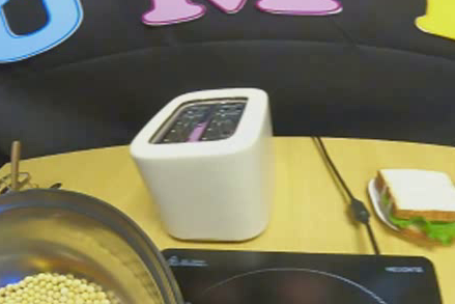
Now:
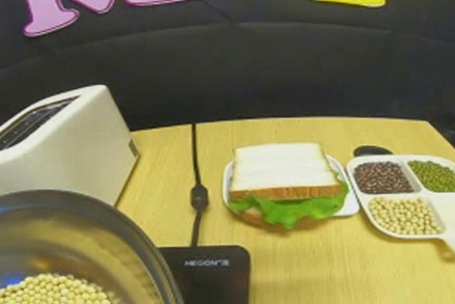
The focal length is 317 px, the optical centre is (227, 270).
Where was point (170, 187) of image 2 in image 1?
[318, 198]
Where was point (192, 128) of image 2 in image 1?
[314, 141]
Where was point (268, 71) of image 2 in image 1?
[371, 102]
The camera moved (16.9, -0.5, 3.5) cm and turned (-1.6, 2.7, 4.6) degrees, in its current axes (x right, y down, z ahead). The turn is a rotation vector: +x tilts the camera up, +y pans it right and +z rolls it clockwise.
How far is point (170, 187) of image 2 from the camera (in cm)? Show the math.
Same point in image 1: (318, 198)
Lens distortion: too large to triangulate
Depth ≈ 36.0 cm
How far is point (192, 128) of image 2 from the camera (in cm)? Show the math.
Same point in image 1: (314, 141)
Lens distortion: too large to triangulate
Depth ≈ 44.8 cm
